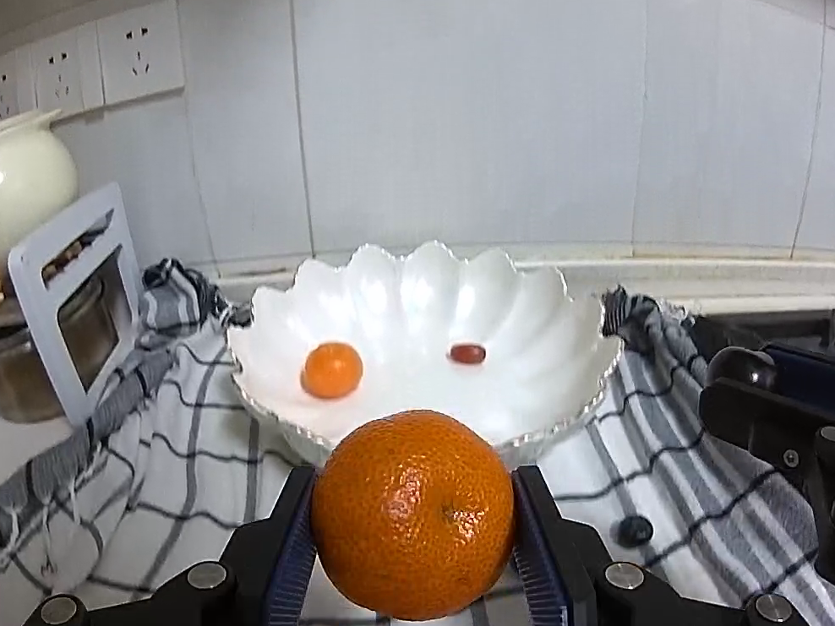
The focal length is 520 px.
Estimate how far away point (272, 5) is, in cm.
37.7
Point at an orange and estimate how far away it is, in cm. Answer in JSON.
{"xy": [412, 501], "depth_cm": 9.5}
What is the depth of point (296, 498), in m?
0.10
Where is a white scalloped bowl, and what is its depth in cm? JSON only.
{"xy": [399, 310], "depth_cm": 48.2}
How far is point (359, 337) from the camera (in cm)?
45.9
